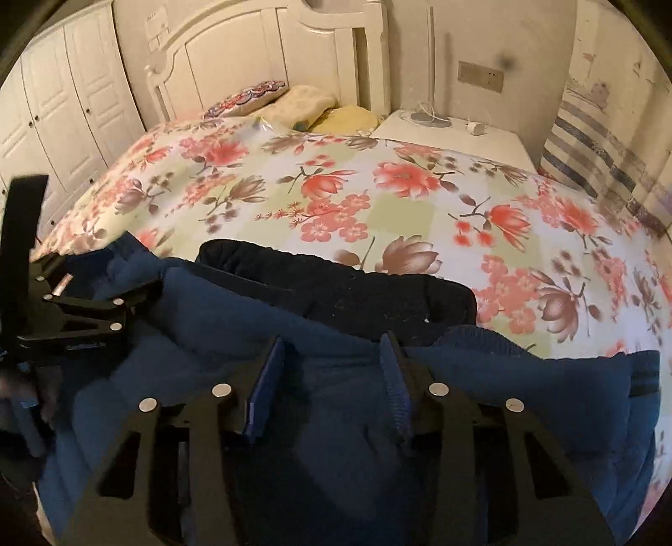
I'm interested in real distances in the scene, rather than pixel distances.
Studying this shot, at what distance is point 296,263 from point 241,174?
218 mm

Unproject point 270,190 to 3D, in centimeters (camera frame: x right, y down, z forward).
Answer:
(-7.7, -10.0, 27.9)

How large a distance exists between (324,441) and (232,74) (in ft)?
4.556

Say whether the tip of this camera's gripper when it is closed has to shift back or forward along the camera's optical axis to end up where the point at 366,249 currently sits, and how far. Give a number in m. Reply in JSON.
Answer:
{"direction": "forward", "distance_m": 0.080}

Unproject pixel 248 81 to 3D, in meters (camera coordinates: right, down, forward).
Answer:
(-0.408, -0.901, 0.893)

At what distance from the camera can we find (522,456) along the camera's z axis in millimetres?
41

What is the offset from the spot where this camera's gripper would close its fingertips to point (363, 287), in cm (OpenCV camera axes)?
(1.4, -3.0, 2.4)

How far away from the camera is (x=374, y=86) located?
76.3cm

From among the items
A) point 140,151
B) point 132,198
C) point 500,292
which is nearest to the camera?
point 500,292

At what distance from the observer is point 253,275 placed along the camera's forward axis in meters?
0.168

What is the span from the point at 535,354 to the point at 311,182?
0.269m

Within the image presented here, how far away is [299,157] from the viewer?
32.3 cm

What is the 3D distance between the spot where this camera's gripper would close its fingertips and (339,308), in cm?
2.5

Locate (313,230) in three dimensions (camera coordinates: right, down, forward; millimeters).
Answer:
(-21, -41, 228)

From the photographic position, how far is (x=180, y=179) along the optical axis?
12.46 inches

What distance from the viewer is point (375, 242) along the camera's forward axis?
21.2 cm

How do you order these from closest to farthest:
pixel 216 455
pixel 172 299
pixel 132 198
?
pixel 216 455
pixel 172 299
pixel 132 198

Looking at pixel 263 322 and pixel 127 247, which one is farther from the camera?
pixel 127 247

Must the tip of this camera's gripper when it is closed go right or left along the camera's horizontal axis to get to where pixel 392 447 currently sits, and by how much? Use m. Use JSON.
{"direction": "right", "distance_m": 0.019}

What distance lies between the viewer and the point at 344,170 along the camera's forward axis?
0.288m

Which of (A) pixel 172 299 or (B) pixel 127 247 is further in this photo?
(B) pixel 127 247

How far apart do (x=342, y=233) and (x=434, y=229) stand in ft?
0.270

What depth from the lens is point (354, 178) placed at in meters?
0.275

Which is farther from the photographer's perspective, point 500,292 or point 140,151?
point 140,151

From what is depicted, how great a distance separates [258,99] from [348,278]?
0.855 m

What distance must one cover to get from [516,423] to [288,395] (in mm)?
85

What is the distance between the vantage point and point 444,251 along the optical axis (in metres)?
0.199
